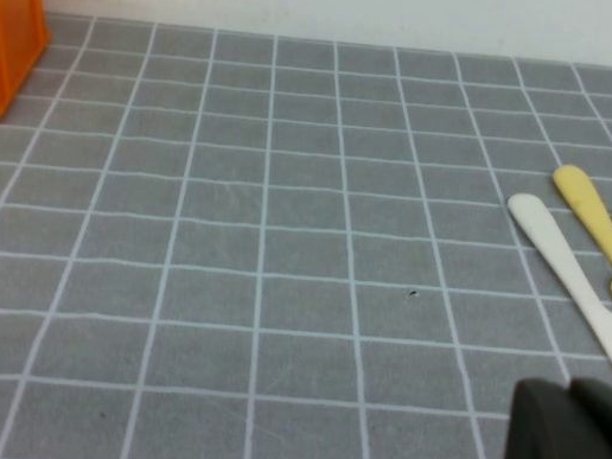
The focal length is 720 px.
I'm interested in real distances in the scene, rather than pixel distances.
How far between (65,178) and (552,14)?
383 mm

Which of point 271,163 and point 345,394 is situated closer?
point 345,394

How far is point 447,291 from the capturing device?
371 millimetres

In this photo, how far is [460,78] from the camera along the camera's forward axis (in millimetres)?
551

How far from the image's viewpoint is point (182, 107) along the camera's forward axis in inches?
18.69

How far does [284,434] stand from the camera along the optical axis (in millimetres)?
293

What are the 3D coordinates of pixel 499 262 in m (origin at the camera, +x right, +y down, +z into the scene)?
(0.104, 0.018, 0.393)

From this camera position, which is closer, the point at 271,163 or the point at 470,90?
the point at 271,163

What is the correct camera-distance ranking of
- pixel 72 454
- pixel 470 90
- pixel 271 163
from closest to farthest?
pixel 72 454 < pixel 271 163 < pixel 470 90

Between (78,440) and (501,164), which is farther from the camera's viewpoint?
(501,164)

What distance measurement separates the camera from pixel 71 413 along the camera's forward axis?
28.8cm

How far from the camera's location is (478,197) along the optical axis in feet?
1.433

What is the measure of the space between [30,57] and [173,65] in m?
0.097

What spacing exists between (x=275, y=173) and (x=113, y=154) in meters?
0.097

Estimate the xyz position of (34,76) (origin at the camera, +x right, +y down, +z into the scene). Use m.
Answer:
(-0.182, -0.103, 0.482)

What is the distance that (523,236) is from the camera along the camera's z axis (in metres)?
0.412

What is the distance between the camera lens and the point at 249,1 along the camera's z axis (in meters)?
0.553

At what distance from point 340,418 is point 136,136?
0.229 m

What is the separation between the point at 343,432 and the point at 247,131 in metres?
0.228

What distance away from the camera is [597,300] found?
1.222 feet

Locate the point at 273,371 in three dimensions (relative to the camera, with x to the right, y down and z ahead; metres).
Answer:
(-0.014, 0.063, 0.317)

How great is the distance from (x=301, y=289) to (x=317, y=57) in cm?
25.2

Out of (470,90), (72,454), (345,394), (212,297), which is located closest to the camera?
(72,454)
